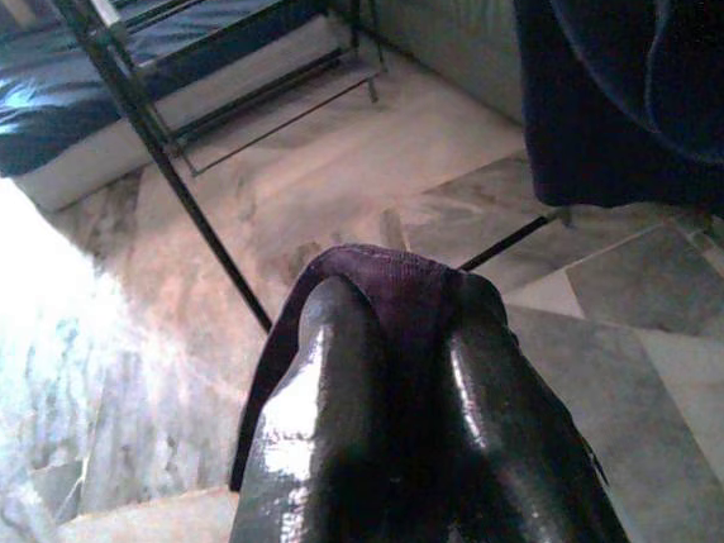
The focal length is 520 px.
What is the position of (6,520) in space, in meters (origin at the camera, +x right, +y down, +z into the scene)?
(-0.525, 0.369, 0.749)

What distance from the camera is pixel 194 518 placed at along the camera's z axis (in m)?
0.701

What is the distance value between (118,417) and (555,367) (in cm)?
67.7

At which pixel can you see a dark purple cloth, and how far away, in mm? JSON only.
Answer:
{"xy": [385, 281], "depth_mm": 78}

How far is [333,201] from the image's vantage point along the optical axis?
984 millimetres

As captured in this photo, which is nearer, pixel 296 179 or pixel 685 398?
pixel 685 398

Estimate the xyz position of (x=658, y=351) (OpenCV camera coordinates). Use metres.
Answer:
(0.415, 0.112, 0.709)

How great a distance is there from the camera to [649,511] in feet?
1.968

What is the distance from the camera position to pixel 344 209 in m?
0.965

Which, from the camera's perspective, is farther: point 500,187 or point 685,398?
point 500,187

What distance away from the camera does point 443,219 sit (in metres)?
0.906

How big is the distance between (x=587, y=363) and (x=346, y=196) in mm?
517

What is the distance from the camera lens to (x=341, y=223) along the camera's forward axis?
0.948 meters

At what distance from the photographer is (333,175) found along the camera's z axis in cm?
102.5

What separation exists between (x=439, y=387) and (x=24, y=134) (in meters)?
1.178

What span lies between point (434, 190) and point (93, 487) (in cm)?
73.9

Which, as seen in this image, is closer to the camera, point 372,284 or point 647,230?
point 372,284

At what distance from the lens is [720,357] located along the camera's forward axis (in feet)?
2.251
